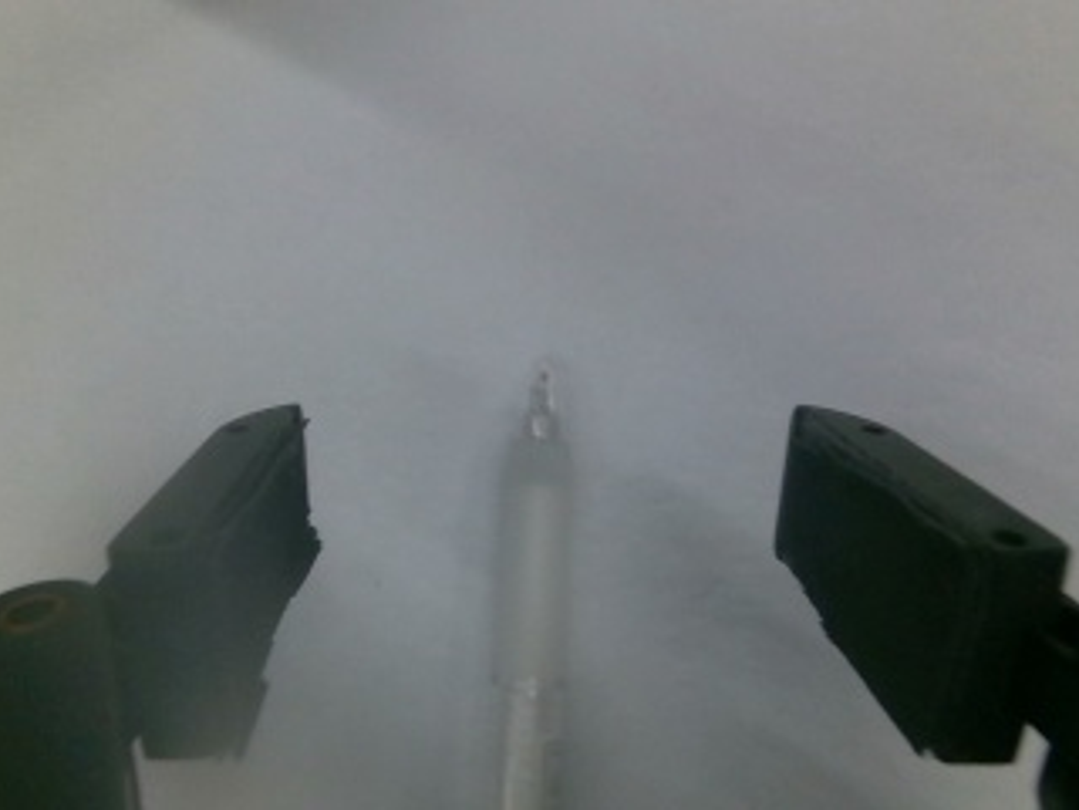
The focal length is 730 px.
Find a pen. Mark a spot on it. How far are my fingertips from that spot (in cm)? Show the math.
Where the fingertips would meet: at (535, 460), depth ≈ 11.2 cm
Pen: at (534, 484), depth ≈ 13.3 cm
Ahead = object depth - fingertip depth = 13.3 - 11.2 = 2.1 cm
Right of the fingertips ≈ 0.2 cm
Down from the fingertips ≈ 0.6 cm
Total distance = √(ahead² + right² + down²) = √(2.1² + 0.2² + 0.6²) = 2.2 cm
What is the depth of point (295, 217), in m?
0.15
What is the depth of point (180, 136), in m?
0.16
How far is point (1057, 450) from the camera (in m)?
0.13
